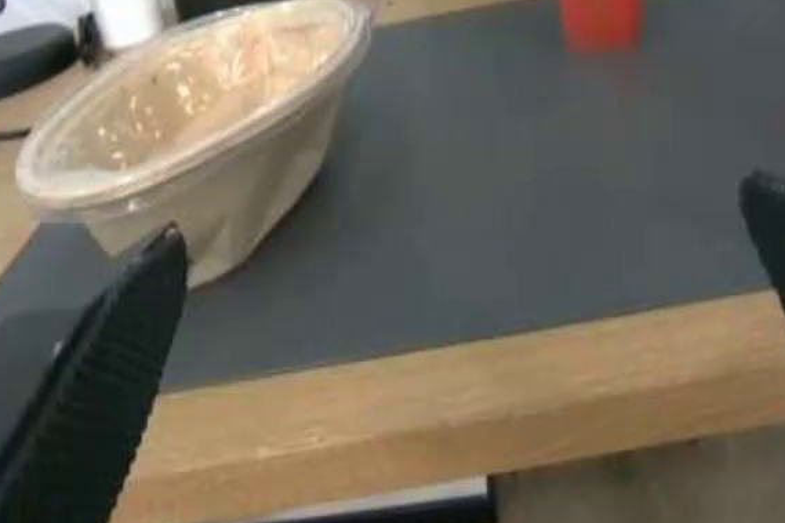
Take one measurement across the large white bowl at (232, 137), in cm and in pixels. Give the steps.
Physical size ≈ 12.3 cm
Edge pixels: (135, 50), (298, 196)
Apparent size = sqrt((298 - 135)^2 + (196 - 50)^2) = 219 px
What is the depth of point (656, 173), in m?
0.34
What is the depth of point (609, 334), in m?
0.26
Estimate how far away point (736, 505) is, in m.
1.24
